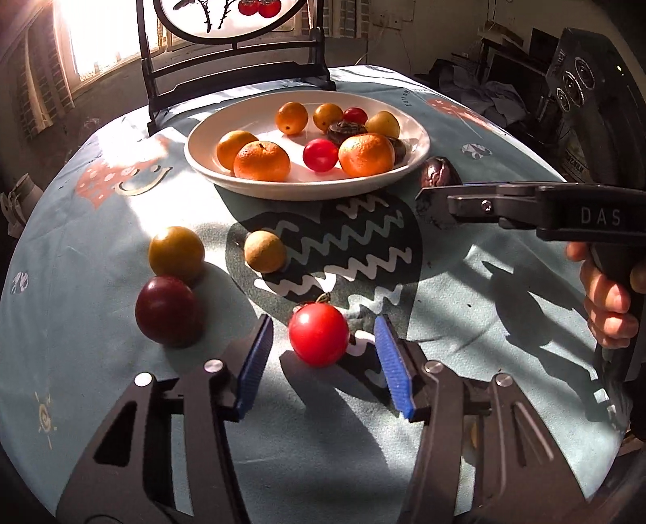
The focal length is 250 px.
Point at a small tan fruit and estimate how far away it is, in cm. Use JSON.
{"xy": [265, 251], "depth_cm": 14.3}
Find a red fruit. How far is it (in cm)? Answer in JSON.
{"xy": [318, 339], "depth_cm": 10.6}
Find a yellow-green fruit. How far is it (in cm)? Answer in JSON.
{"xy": [176, 253], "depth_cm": 13.0}
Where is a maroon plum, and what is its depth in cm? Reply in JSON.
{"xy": [167, 310], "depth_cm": 10.6}
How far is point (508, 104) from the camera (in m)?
0.727
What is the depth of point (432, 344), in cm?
12.9
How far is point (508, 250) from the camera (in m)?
0.169
